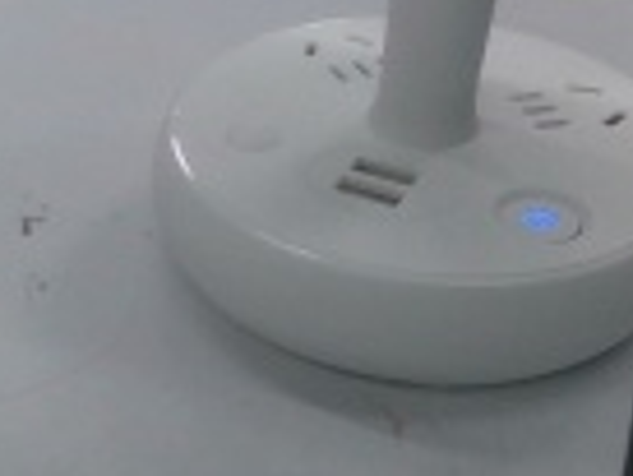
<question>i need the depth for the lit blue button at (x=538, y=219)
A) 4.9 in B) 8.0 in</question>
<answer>B</answer>
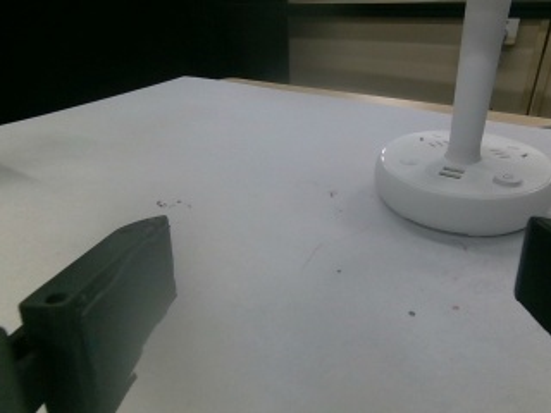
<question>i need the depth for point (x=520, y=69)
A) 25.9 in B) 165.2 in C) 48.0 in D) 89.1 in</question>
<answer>C</answer>
